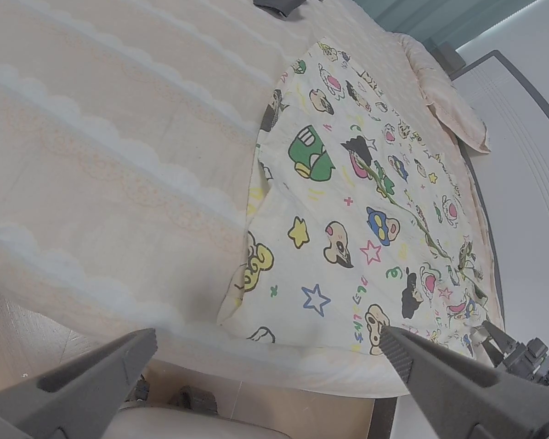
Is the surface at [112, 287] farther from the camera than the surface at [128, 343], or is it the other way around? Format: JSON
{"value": "surface at [112, 287]"}
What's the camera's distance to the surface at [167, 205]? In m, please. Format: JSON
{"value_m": 0.130}
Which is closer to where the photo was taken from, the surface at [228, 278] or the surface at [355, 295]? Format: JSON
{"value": "surface at [228, 278]"}
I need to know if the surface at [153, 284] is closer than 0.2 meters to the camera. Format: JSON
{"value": true}
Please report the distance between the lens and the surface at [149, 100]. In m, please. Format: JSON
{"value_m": 0.140}
